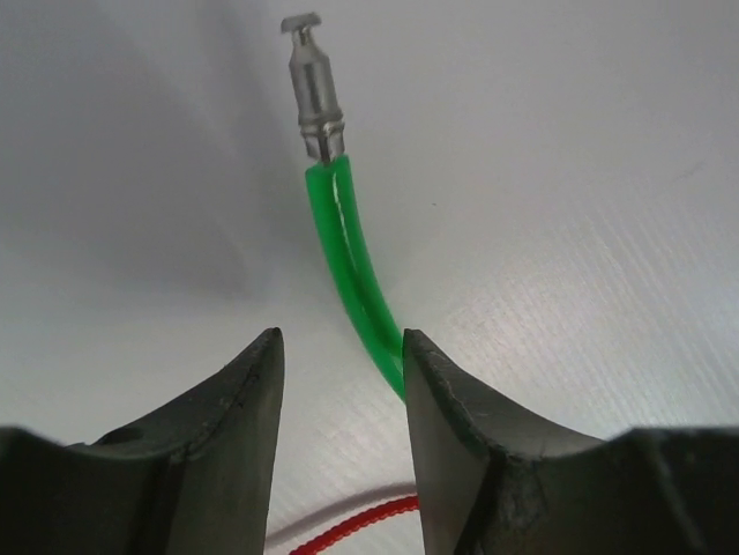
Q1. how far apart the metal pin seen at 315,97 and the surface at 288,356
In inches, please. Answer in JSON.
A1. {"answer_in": 3}

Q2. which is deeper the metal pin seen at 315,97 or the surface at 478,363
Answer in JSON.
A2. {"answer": "surface at 478,363"}

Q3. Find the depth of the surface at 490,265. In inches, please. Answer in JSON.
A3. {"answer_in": 6}

